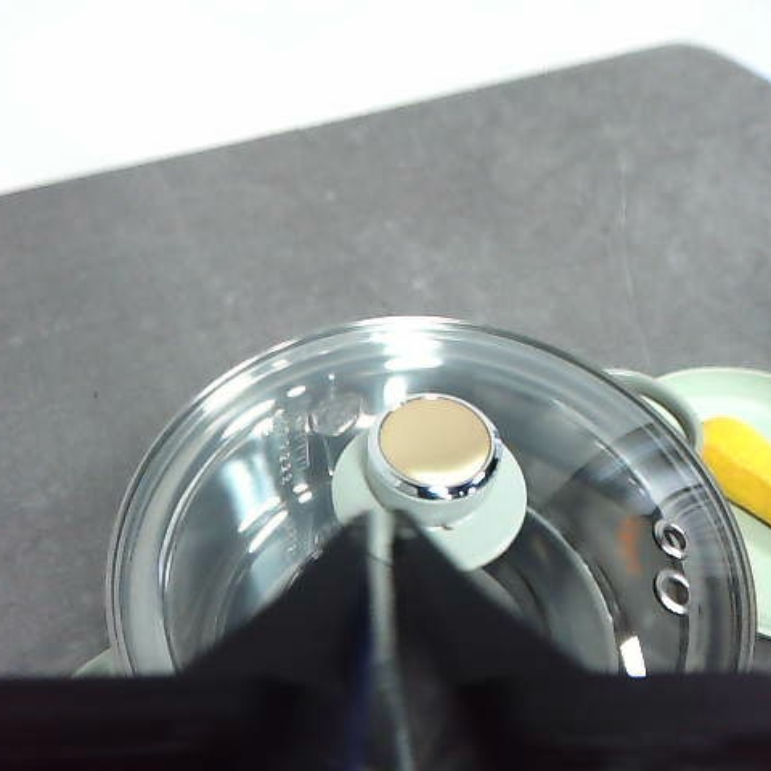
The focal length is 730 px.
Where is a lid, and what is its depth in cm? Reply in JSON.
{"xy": [556, 489], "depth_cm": 36.6}
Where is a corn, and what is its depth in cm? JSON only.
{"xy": [766, 482], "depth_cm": 43.1}
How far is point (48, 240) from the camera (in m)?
0.63
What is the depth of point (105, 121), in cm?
68.0
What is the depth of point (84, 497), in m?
0.45
